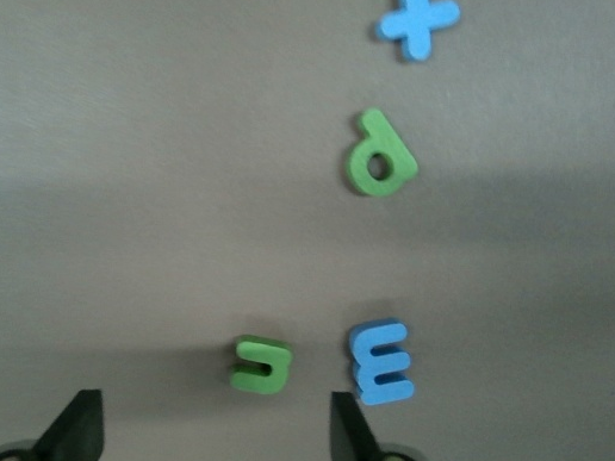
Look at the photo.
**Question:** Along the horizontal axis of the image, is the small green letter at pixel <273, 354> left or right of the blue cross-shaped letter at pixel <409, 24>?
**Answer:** left

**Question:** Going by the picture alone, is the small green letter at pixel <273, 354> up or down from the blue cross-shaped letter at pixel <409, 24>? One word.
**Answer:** down

